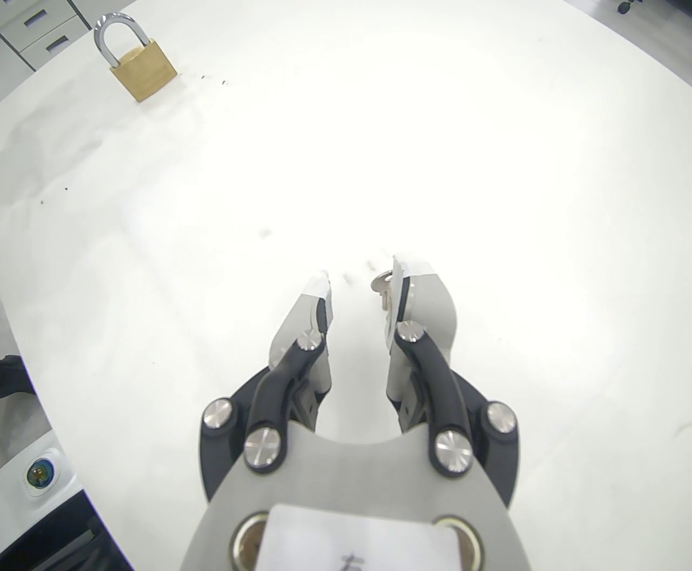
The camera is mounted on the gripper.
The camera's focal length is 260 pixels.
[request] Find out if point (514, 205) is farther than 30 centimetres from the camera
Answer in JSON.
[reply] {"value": false}
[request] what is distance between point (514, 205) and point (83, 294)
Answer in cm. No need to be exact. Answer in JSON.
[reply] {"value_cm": 31}
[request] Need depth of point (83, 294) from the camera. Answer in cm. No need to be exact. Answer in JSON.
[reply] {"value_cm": 17}
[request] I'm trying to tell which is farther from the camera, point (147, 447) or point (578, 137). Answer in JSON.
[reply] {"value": "point (578, 137)"}
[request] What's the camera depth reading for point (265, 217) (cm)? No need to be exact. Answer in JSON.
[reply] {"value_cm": 18}
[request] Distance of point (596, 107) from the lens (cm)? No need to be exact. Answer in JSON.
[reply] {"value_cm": 19}
